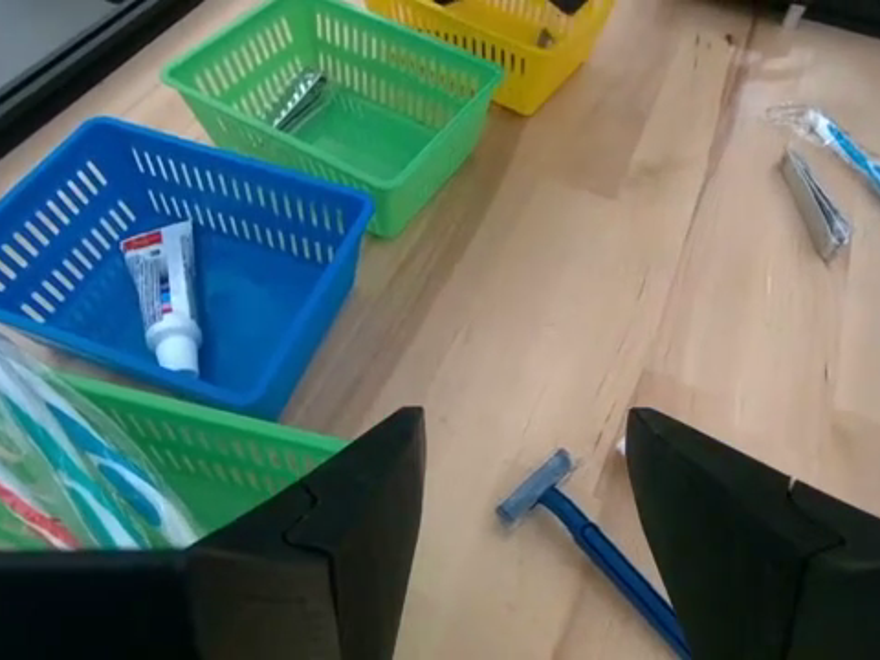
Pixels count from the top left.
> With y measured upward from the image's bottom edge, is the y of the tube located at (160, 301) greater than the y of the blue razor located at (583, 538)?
yes
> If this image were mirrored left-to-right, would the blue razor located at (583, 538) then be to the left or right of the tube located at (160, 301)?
left
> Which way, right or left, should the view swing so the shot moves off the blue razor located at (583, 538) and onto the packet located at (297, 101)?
left
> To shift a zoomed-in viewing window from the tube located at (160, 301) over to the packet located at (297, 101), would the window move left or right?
right
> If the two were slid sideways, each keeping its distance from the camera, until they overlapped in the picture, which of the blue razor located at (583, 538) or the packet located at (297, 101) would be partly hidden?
the packet
